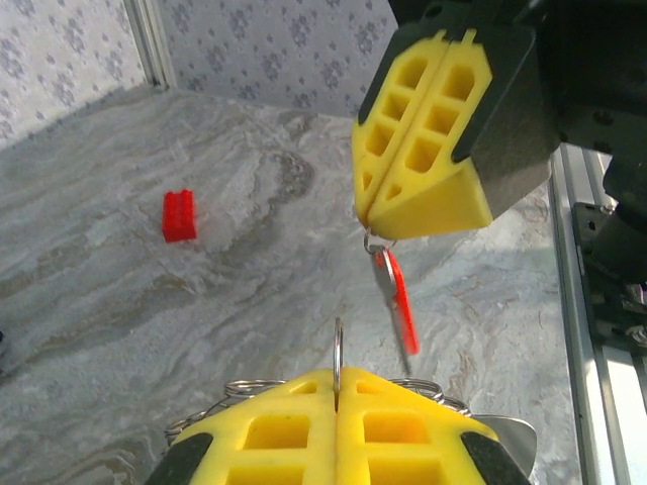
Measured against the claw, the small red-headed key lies right.
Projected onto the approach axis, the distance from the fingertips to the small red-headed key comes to 62 mm.
